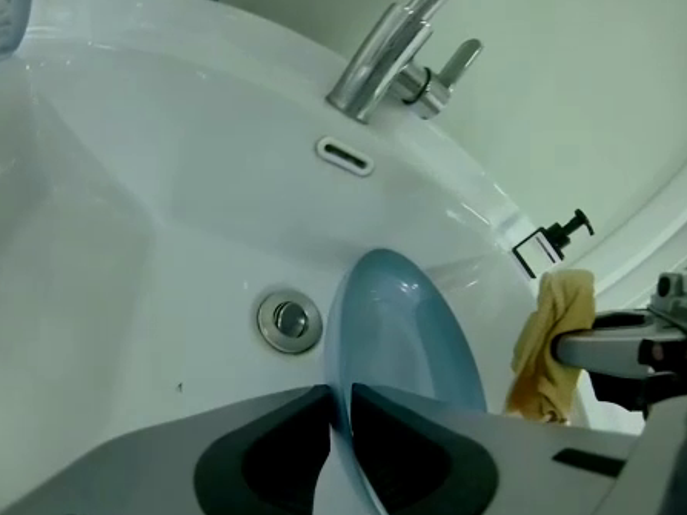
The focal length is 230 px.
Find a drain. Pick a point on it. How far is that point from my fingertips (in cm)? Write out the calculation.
Where the fingertips would meet: at (354, 376), depth ≈ 11.0 cm
Drain: at (291, 323), depth ≈ 20.8 cm
Ahead = object depth - fingertip depth = 20.8 - 11.0 = 9.8 cm
Right of the fingertips ≈ -5.1 cm
Down from the fingertips ≈ -0.4 cm
Straight-line distance = sqrt(ahead^2 + right^2 + down^2) = sqrt(9.8^2 + (-5.1)^2 + (-0.4)^2) = 11.1 cm
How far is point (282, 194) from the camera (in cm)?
19.6
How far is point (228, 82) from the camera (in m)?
0.13
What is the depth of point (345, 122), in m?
0.18
